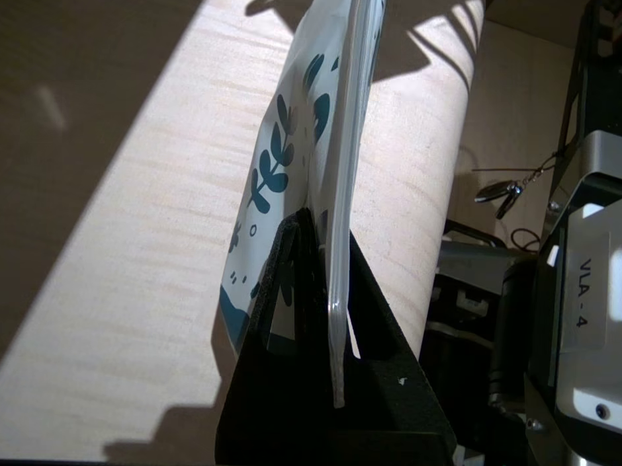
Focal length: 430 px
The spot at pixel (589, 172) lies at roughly 43.8 centimeters from the camera.
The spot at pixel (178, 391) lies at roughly 20.4 centimeters from the camera.
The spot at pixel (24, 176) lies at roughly 22.4 centimeters from the camera.
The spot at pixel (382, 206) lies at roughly 26.6 centimeters from the camera.
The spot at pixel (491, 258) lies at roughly 87.6 centimeters from the camera.
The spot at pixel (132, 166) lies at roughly 24.0 centimeters from the camera.
